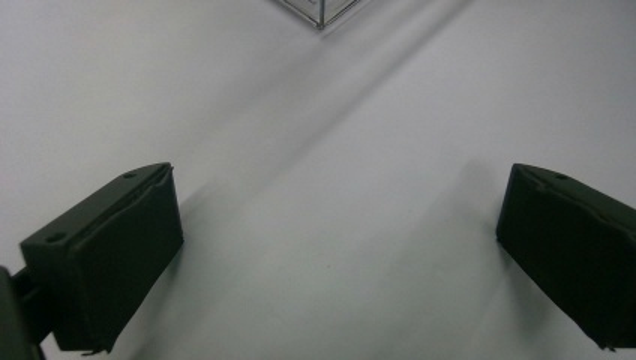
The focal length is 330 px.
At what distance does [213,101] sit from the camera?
0.375 feet

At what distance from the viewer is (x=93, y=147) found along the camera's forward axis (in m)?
0.11

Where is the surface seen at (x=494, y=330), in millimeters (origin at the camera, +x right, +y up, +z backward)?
(47, -40, -87)

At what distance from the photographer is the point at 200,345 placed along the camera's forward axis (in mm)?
85

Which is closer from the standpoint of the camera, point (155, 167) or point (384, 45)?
point (155, 167)

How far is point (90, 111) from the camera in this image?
112 mm

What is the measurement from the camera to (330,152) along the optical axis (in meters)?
0.11

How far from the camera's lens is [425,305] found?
8.9cm

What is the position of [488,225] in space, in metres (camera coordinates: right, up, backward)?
(0.051, -0.014, -0.098)

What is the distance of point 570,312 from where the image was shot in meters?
0.07

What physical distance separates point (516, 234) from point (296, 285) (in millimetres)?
59

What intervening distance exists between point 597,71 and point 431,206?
89 mm

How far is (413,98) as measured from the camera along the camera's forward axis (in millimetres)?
116

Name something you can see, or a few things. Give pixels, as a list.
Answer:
- box (320, 11)

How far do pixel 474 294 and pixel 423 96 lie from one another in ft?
0.22

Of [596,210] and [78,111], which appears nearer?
[596,210]

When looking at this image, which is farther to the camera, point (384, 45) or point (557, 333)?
point (384, 45)
